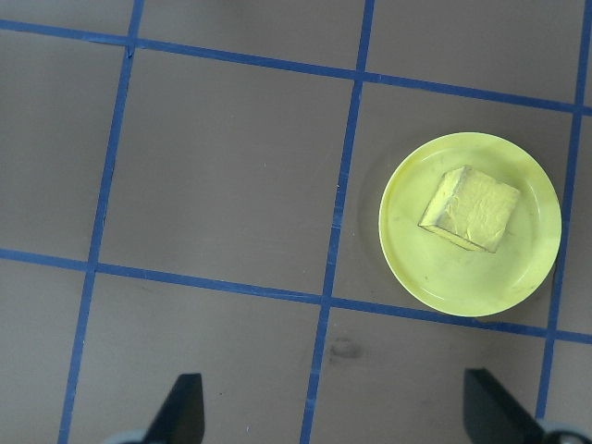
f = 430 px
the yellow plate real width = 18.5 centimetres
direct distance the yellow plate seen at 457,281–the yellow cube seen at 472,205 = 9.4 centimetres
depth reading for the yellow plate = 43.8 centimetres
